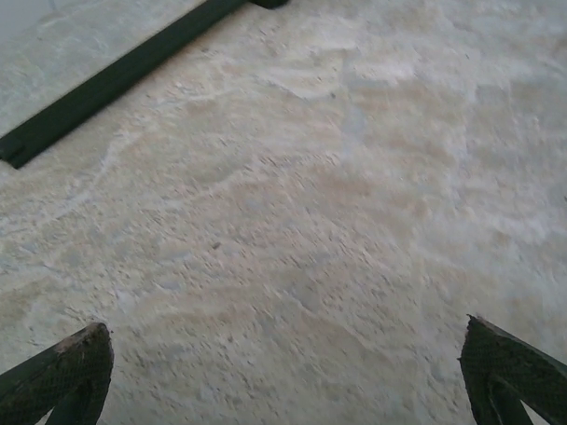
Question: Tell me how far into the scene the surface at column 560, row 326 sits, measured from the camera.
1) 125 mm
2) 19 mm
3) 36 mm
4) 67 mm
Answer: 1

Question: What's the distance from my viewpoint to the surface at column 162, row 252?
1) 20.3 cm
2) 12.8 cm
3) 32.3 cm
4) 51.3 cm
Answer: 2

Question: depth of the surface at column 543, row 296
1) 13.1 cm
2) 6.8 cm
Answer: 1

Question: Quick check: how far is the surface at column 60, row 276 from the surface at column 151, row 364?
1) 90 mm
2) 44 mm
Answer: 2

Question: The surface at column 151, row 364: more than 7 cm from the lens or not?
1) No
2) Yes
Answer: 2

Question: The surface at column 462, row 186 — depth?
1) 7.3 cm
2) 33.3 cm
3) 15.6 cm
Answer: 3

